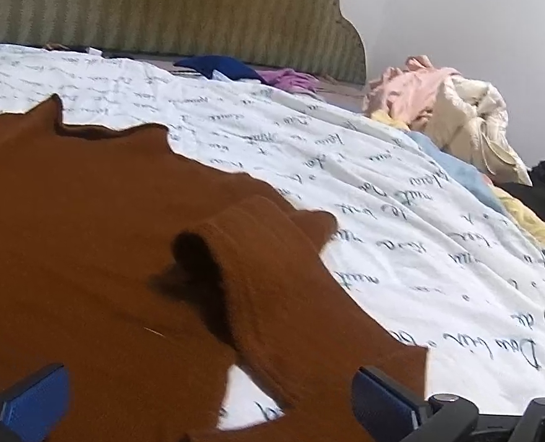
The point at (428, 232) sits 42.1 centimetres from the camera.
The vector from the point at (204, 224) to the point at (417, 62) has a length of 126.1 centimetres.
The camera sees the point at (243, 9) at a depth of 173.5 centimetres.
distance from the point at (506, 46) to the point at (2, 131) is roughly 223.6 centimetres
